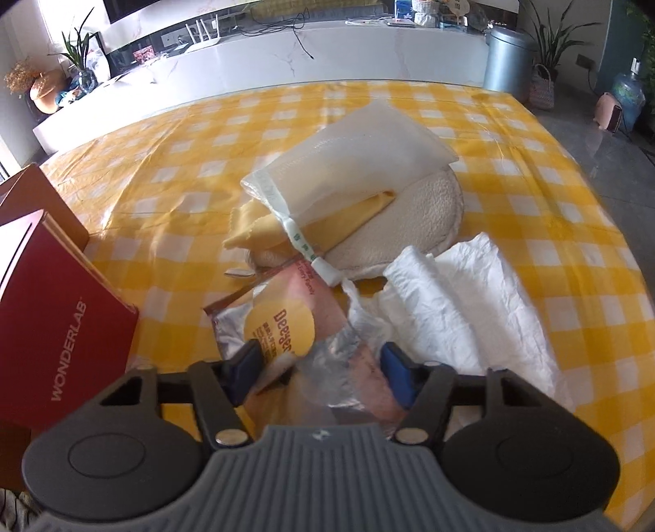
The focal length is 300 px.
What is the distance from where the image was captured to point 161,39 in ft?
3.981

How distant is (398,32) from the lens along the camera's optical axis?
1063mm

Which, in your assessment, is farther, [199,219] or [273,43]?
[273,43]

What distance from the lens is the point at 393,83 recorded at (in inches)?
14.77

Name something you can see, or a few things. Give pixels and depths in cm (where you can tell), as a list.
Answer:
- yellow cloth [263, 233]: 16.7 cm
- red WONDERLAB box [57, 340]
- mesh bag [360, 164]
- crumpled white cloth [459, 303]: 12.1 cm
- silver foil Deeyeo pouch [287, 327]: 12.5 cm

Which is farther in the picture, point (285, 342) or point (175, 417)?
point (175, 417)

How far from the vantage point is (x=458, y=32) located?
3.330 ft

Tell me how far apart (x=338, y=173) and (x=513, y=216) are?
151 mm

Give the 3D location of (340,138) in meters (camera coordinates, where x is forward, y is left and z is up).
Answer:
(0.204, -0.012, 0.098)

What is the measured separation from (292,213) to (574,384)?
8.15 inches

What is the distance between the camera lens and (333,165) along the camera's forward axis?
190mm

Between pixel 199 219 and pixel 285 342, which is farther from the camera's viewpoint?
pixel 199 219

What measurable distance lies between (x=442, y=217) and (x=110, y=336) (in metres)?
0.229

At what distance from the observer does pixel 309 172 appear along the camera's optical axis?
0.617 feet

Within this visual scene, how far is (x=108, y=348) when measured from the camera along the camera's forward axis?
0.537 feet

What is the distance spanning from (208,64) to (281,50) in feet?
1.257

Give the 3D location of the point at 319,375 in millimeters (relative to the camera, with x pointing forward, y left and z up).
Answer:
(113, 2, -38)

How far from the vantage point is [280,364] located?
11.5cm
